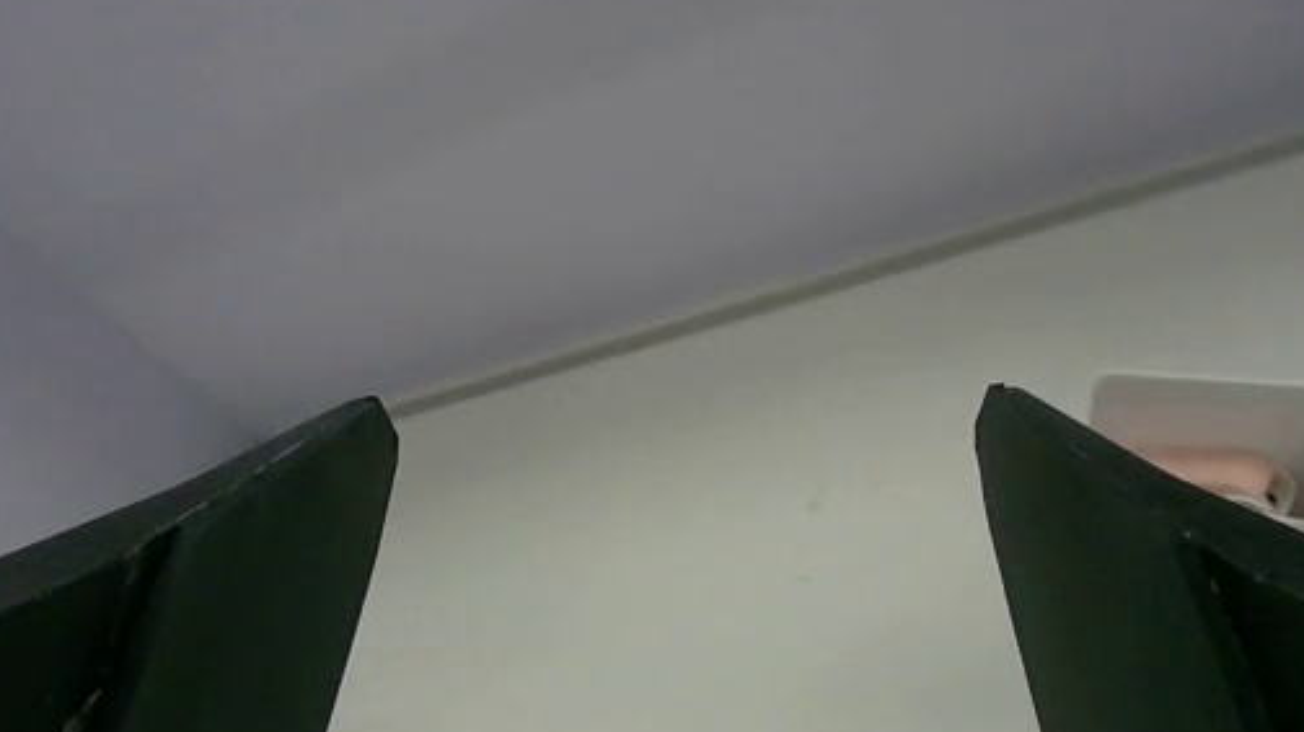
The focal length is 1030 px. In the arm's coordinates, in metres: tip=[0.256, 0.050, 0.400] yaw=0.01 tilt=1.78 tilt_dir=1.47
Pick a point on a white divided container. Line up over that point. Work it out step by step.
White divided container: at (1292, 422)
Going straight down, the gripper lands: below the picture
Offset right in the picture ~ 0.120 m
Offset up in the picture ~ 0.178 m
Picture right, in the arm's axes = (cos(yaw), sin(yaw)) = (cos(0.01), sin(0.01)) = (1.000, 0.010)
Picture up, in the arm's axes = (-sin(yaw), cos(yaw)) = (-0.010, 1.000)
Move = offset right * picture right + offset up * picture up = 0.120 * (1.000, 0.010) + 0.178 * (-0.010, 1.000) = (0.118, 0.179) m
New position = tip + move = (0.256, 0.050) + (0.118, 0.179) = (0.374, 0.229) m
Distance to move = sqrt(0.118**2 + 0.179**2) = 0.214 m
Lined up already (within 0.02 m)? 0.214 >= 0.02, so no
